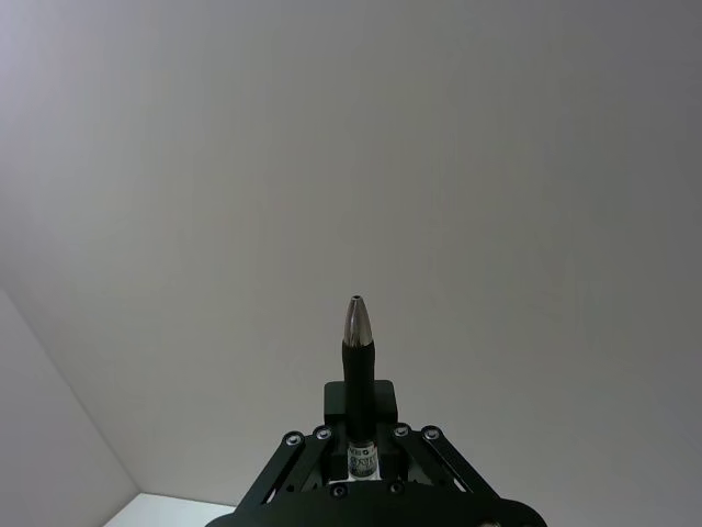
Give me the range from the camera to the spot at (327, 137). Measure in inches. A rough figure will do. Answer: 11 inches.
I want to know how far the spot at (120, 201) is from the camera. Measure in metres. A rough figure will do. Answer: 0.43 metres.
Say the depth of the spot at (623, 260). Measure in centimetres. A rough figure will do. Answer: 21 centimetres.
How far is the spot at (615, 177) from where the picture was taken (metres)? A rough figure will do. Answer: 0.20 metres.
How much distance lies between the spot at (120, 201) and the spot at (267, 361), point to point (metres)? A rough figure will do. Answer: 0.22 metres.
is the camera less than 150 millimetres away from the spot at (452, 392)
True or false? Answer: False.
